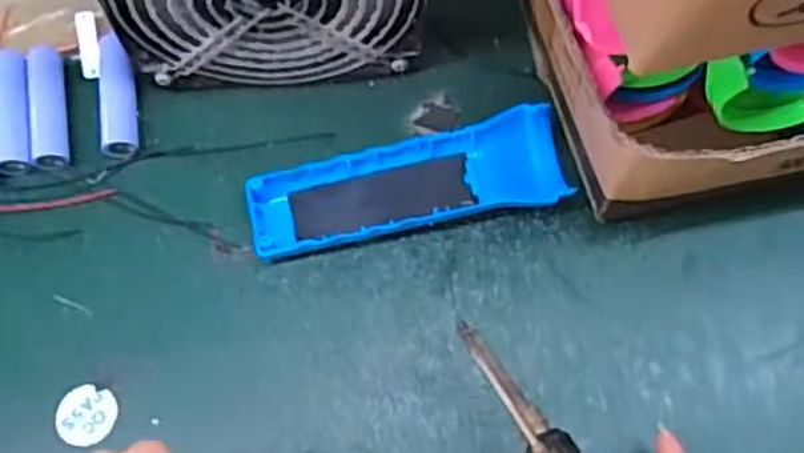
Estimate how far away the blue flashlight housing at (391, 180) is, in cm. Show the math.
Endpoints: (247, 212), (555, 149)
Actual size ≈ 15.5 cm
Apparent size = √((555 − 247)² + (212 − 149)²) = 314 px
Focal length ≈ 830 px
Distance = focal length × actual size ÷ apparent size = 830 × 15.5 ÷ 314 = 41.0 cm
